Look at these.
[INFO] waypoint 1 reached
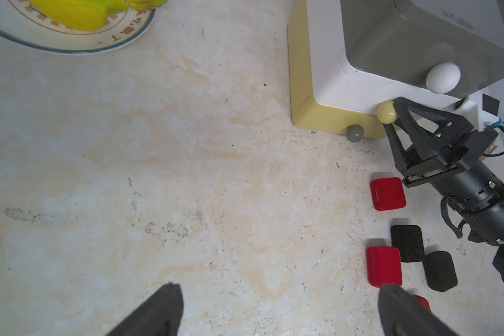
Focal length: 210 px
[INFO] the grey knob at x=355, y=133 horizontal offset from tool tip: 0.132m right
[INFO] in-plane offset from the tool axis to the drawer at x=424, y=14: 0.121m right, 0.114m up
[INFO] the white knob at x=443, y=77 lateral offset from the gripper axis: 0.174m right
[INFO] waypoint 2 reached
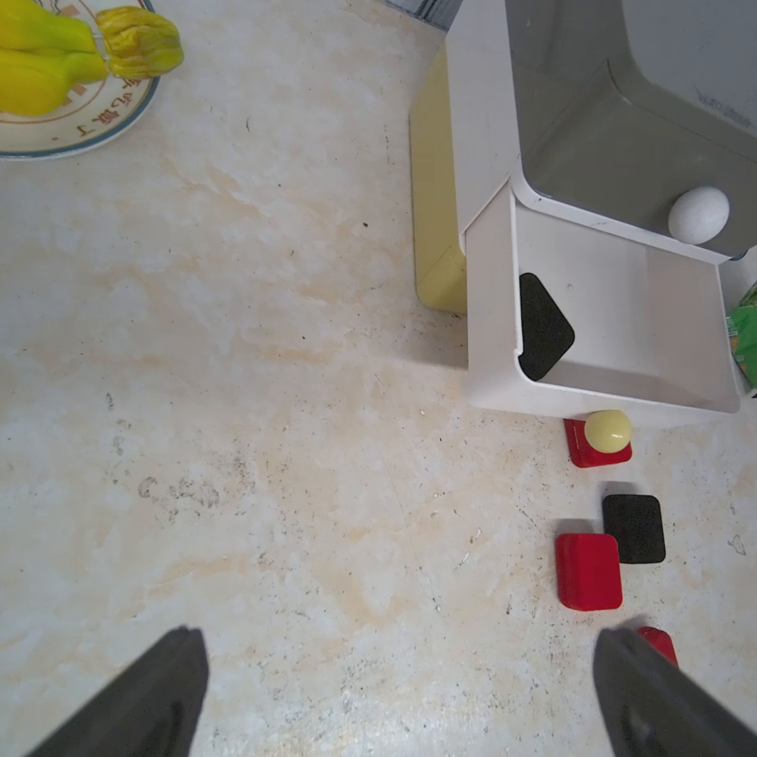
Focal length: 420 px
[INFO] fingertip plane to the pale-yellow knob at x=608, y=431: 0.196m
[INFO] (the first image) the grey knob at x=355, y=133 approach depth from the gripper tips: 0.272m
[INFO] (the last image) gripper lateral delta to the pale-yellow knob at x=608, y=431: 0.156m right
